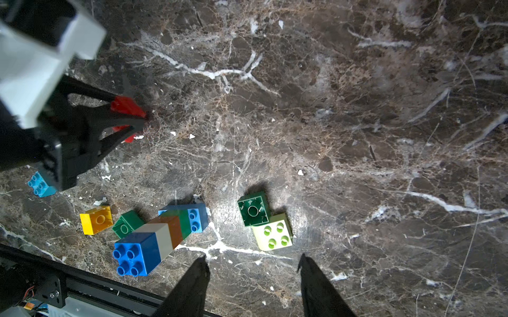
Prompt: Determine how far the end effector tips are from the blue lego brick at (136, 253). In inches, please. Return JSON.
Response: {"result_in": 5.2}

Prompt: Robot, how far forward along the tool axis is the dark green brick at (253, 204) from your fingertips? In inches, please. Return JSON.
Response: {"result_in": 4.3}

